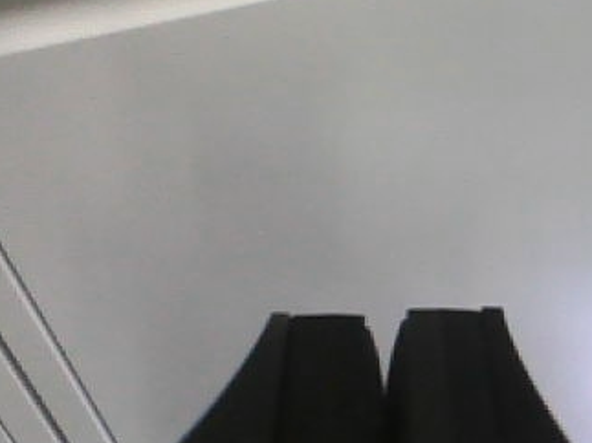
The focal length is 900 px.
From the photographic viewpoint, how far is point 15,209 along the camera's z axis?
14.60 inches

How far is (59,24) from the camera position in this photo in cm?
32.0

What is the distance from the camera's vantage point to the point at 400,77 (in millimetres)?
330

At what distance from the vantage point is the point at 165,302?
1.337ft

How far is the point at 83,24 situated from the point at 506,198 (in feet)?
0.590

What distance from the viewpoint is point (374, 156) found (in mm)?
355

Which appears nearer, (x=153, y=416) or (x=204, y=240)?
(x=204, y=240)

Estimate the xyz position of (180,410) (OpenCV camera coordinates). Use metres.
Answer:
(-0.055, 0.091, 0.457)

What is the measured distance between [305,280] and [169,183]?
0.077m

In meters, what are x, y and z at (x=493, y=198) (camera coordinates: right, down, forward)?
(0.082, -0.009, 0.372)

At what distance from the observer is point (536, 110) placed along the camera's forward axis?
0.342m

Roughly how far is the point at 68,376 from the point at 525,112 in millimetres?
242

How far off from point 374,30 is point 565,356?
8.25 inches

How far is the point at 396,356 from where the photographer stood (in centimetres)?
10.0

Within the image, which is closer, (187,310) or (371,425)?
(371,425)

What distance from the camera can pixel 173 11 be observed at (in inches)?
12.34

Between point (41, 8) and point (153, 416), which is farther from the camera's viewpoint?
point (153, 416)

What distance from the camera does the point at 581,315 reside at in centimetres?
42.1

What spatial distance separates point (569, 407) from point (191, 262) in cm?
21.4

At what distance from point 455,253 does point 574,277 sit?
0.059 m

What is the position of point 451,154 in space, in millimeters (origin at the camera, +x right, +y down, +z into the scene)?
(62, -26, 355)

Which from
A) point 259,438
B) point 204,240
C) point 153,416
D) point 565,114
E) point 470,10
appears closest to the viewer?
point 259,438

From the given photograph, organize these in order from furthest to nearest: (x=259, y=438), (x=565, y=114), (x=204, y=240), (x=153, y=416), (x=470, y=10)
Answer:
(x=153, y=416), (x=204, y=240), (x=565, y=114), (x=470, y=10), (x=259, y=438)
